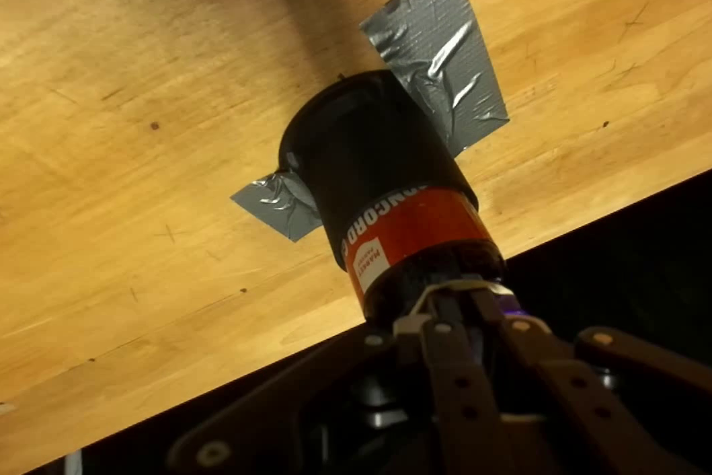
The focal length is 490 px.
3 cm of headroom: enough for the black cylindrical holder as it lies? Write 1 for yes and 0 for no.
0
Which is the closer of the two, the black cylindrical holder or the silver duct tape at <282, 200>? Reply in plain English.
That's the black cylindrical holder.
